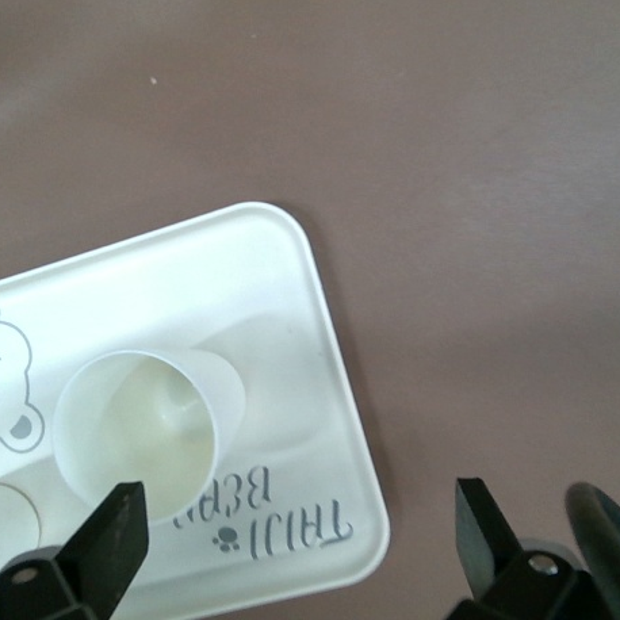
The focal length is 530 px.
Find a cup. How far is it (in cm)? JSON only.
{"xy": [149, 416], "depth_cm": 29.7}
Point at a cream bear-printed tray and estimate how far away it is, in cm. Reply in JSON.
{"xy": [291, 521], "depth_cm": 30.3}
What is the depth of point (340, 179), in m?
0.298
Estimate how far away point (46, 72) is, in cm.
31.5
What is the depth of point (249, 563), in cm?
30.6
